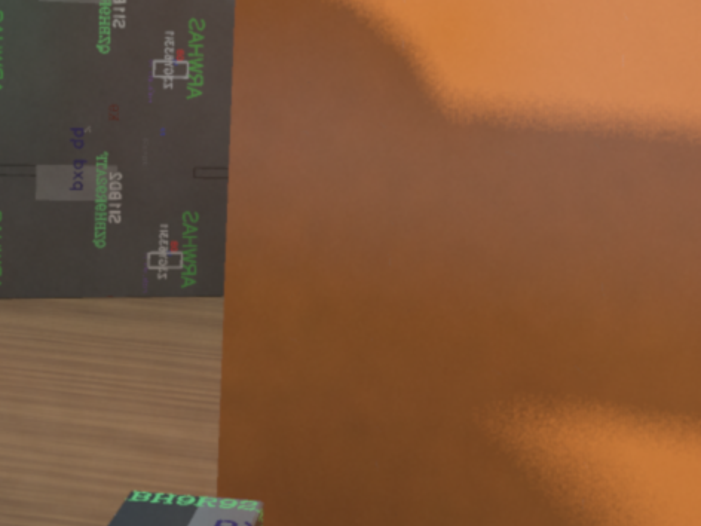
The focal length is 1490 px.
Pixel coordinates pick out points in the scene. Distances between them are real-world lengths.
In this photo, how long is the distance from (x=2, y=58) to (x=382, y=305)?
0.41 metres

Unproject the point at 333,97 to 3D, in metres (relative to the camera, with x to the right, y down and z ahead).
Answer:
(-0.005, -0.051, 0.462)

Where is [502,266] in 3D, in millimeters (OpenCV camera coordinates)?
(46, 1, 450)

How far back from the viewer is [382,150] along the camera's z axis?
18.05 inches

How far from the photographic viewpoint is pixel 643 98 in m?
0.43

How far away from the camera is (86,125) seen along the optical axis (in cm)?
82.5

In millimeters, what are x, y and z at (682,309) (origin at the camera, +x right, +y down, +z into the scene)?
(97, 14, 432)

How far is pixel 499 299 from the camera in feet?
1.49

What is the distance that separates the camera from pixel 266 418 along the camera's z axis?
490 mm

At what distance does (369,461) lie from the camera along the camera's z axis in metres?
0.48

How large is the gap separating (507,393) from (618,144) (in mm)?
84

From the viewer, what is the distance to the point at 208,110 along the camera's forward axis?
2.759 feet

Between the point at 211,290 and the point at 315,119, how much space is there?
409 millimetres

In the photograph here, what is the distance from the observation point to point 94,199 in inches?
32.87

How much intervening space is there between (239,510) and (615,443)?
114mm

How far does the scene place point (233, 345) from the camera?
1.607ft
